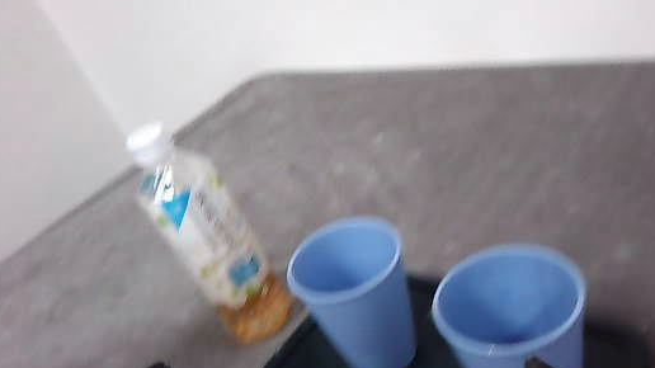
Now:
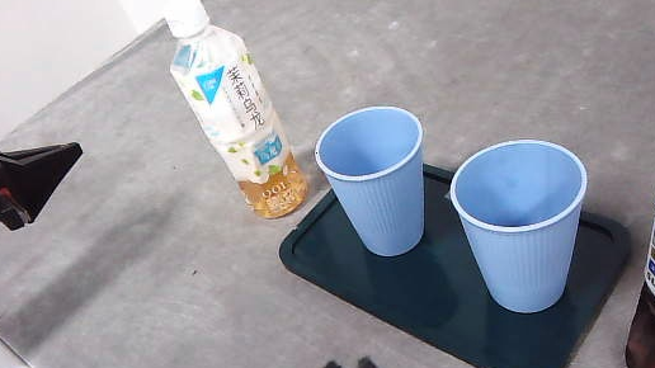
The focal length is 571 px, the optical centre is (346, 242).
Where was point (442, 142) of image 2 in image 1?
[431, 251]
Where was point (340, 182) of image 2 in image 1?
[316, 304]
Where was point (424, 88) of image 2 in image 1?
[411, 197]
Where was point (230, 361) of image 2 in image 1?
out of view
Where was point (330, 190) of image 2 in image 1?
[310, 311]
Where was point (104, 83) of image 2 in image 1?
[95, 210]
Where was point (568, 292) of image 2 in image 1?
out of view
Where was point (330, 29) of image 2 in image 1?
[316, 147]
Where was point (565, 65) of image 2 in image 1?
[552, 167]
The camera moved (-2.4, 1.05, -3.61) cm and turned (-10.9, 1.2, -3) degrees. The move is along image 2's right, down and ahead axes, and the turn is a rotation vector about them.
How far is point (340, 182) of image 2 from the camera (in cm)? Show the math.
Match in image 1: (316, 304)
Lens distortion: small
Corrected for the turn = (316, 304) rotated by (10.9, -1.2, 3) degrees = (304, 193)
Parallax in x = 304 − 340 = -36 px
Pixels from centre = 304 − 346 = -42 px
Depth = (focal length × move right − pixels from centre × move ahead) ÷ parallax = (571 × (-2.4) − (-42) × (-3.61)) ÷ (-36) = (-1370.4 − 151.62) ÷ (-36) = -1522.02 ÷ (-36) = 42.3 cm
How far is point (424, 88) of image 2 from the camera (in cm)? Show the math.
Match in image 1: (411, 197)
Lens distortion: small
Corrected for the turn = (411, 197) rotated by (10.9, -1.2, 3) degrees = (406, 88)
Parallax in x = 406 − 424 = -18 px
Pixels from centre = 406 − 346 = 60 px
Depth = (focal length × move right − pixels from centre × move ahead) ÷ parallax = (571 × (-2.4) − 60 × (-3.61)) ÷ (-18) = (-1370.4 − (-216.6)) ÷ (-18) = -1153.8 ÷ (-18) = 64.1 cm
